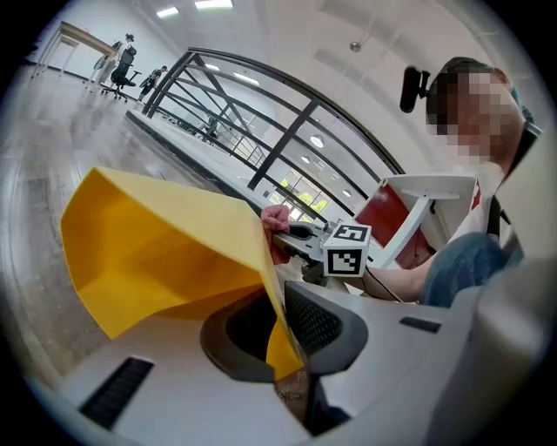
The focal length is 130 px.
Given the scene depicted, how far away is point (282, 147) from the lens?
85.2 cm

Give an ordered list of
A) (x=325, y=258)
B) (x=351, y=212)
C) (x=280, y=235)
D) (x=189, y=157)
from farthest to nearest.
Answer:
(x=351, y=212) → (x=189, y=157) → (x=280, y=235) → (x=325, y=258)

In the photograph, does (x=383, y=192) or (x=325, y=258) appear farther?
(x=383, y=192)

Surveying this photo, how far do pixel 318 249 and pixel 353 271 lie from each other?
7.0 centimetres

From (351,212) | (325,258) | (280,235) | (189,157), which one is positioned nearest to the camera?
(325,258)

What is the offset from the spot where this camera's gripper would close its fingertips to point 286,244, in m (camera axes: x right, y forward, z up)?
(0.007, 0.135, 0.006)

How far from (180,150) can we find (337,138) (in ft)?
3.67

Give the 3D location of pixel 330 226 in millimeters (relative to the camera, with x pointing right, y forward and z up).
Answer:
(97, 237, -15)

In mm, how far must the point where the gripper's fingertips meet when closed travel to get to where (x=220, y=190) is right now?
830

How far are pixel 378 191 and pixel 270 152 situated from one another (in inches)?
31.31

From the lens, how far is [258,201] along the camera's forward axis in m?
0.86

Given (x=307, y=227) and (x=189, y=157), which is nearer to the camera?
(x=307, y=227)

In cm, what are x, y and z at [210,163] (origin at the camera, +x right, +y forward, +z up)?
(-52.8, 90.7, 43.1)

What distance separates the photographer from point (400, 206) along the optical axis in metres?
0.77

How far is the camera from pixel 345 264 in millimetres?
186

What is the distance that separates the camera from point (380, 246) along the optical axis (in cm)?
86.7

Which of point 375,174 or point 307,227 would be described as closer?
point 307,227

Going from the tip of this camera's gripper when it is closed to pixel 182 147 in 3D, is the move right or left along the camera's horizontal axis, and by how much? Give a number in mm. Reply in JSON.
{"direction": "left", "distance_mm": 734}

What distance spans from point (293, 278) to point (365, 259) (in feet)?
1.24

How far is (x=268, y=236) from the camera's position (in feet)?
0.88

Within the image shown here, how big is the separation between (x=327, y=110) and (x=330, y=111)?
23 mm

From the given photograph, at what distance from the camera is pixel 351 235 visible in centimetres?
19.5

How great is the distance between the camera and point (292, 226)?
0.944 ft

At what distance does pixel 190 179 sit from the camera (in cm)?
63.3

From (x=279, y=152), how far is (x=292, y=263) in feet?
2.39

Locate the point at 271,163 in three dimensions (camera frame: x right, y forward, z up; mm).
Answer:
(-53, 882, 392)
